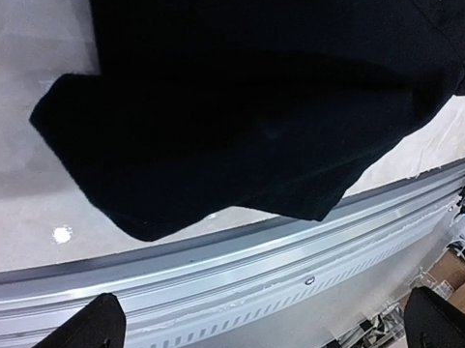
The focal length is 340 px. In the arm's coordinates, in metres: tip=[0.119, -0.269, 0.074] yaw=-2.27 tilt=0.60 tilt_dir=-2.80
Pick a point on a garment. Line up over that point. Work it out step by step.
Garment: at (276, 44)
Going straight down, the gripper lands at: (174, 176)
Offset right in the image ≈ 0.043 m
Offset up in the image ≈ 0.049 m
Image right, in the arm's axes = (cos(yaw), sin(yaw)) = (cos(-2.27), sin(-2.27)) = (-0.644, -0.765)
Image up, in the arm's axes = (-sin(yaw), cos(yaw)) = (0.765, -0.644)
Move = offset right × image right + offset up × image up = 0.043 × (-0.644, -0.765) + 0.049 × (0.765, -0.644) = (0.010, -0.064) m
Goal = tip + move = (0.119, -0.269) + (0.010, -0.064) = (0.129, -0.333) m
Length of the move = √(0.010² + (-0.064)²) = 0.065 m
Already lined up (within 0.02 m)? 0.065 ≥ 0.02, so no
